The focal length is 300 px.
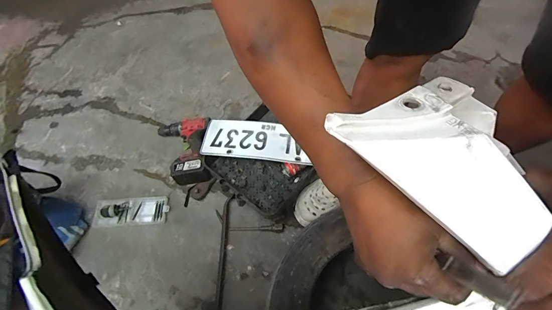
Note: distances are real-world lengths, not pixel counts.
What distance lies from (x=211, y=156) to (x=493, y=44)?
118.4 cm

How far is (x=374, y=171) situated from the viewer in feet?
0.910

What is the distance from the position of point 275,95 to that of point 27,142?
117.1cm

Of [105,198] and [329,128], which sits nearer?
[329,128]

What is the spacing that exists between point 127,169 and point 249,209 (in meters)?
0.449

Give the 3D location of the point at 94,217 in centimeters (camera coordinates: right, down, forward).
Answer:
(-55.3, 19.2, 90.2)

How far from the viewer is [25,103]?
1.138 metres

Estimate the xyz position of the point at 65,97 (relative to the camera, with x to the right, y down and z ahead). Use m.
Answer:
(-0.813, -0.222, 1.146)

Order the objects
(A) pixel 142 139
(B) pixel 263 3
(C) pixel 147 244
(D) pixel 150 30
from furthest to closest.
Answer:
(D) pixel 150 30 > (A) pixel 142 139 > (C) pixel 147 244 > (B) pixel 263 3

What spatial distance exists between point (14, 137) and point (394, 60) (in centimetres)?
127.2

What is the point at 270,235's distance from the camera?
0.879 metres

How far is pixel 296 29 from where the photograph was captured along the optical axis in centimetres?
27.1

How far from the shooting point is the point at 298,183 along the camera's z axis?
0.895m

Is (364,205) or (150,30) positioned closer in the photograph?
(364,205)

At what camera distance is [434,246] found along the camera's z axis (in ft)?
0.843

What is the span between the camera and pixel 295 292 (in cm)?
64.4

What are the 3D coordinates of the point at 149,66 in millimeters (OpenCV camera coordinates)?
(-524, -364, 1225)

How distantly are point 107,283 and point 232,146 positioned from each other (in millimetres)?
518

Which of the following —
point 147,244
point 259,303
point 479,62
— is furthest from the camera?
point 479,62

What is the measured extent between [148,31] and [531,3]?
157.9 centimetres

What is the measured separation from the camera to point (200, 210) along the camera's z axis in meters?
0.924

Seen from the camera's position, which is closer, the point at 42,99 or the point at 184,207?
the point at 184,207

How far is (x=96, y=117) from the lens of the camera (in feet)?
3.591
